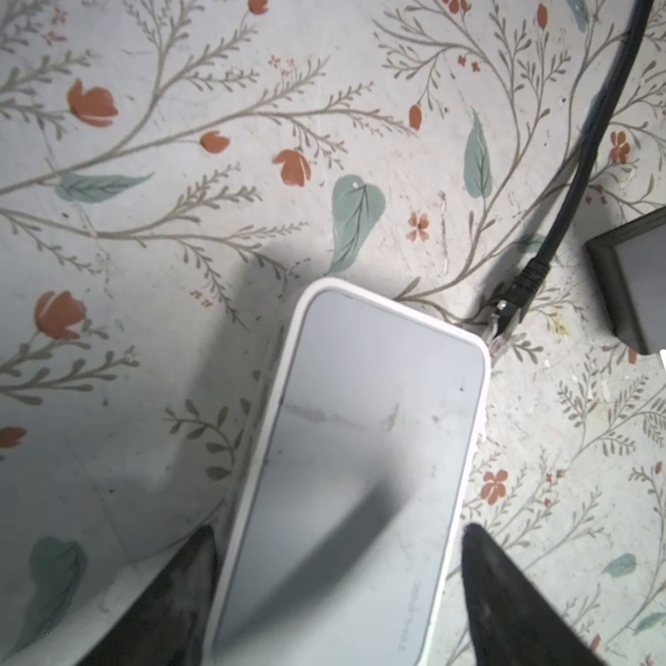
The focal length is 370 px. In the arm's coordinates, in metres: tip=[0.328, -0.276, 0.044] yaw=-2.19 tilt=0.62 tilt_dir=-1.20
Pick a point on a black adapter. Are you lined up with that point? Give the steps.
Black adapter: pixel (657, 269)
Spot straight below the gripper: (324, 534)
Error right in the image ~ 0.147 m
Error up in the image ~ 0.078 m
Image right, in the arm's axes = (cos(yaw), sin(yaw)) = (cos(-2.19), sin(-2.19)) = (-0.580, -0.814)
Image up, in the arm's axes = (-sin(yaw), cos(yaw)) = (0.814, -0.580)
Move = error right * image right + error up * image up = 0.147 * (-0.580, -0.814) + 0.078 * (0.814, -0.580) = (-0.022, -0.165) m
New position = tip + move = (0.328, -0.276) + (-0.022, -0.165) = (0.306, -0.441) m
Length of the move = sqrt((-0.022)**2 + (-0.165)**2) = 0.166 m
Lined up (within 0.02 m)? 0.166 >= 0.02, so no
